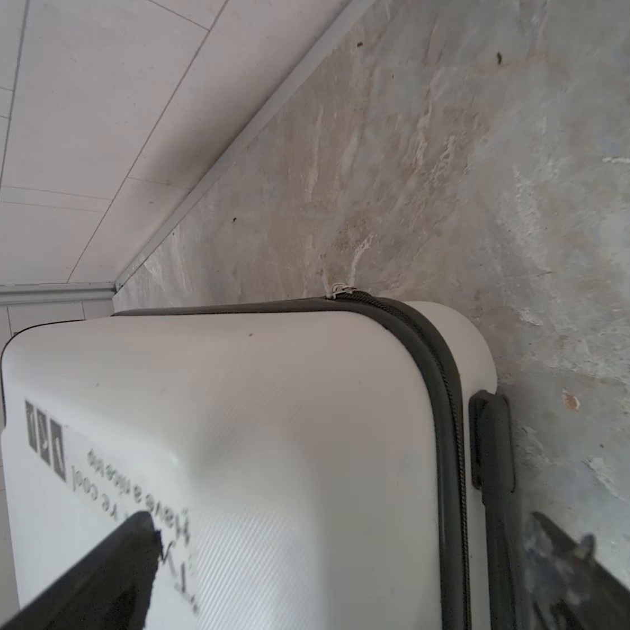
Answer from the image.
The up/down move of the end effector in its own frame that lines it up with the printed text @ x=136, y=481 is 2.5 cm down.
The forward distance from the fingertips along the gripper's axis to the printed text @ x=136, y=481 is 3.8 cm.
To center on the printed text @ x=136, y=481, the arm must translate left.
